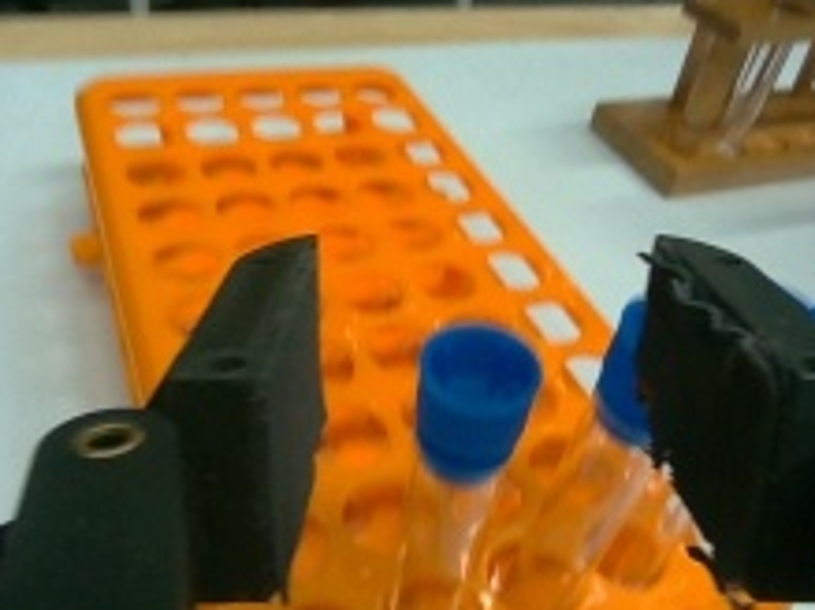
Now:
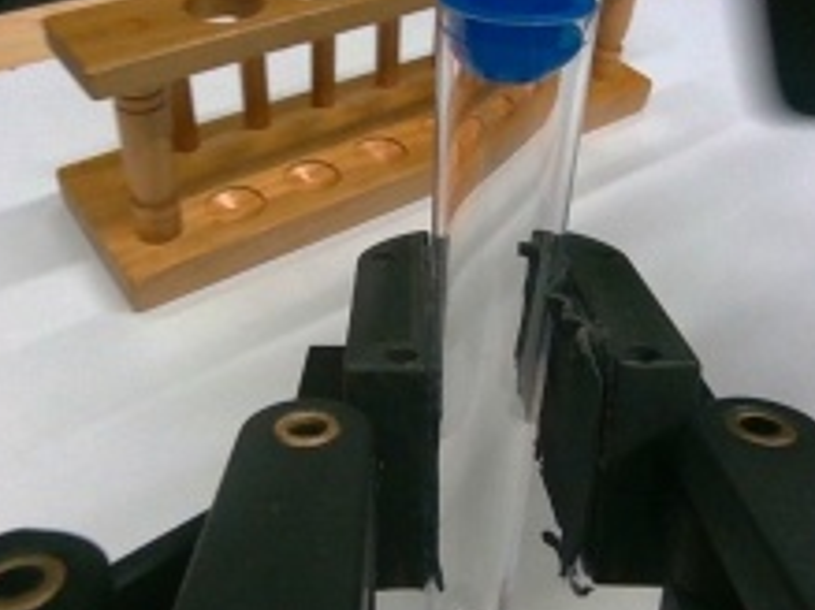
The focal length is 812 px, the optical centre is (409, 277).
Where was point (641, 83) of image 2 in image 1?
out of view
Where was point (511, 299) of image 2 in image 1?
moved
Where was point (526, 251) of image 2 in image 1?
moved
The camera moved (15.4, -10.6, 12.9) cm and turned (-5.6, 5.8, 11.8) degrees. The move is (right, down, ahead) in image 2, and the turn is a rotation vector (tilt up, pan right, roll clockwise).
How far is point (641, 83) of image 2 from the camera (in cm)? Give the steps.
In image 1: out of view, so can't triangulate
Depth ≈ 35.6 cm
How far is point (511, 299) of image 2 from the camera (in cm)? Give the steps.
In image 1: it moved, so can't triangulate
Depth ≈ 7.5 cm
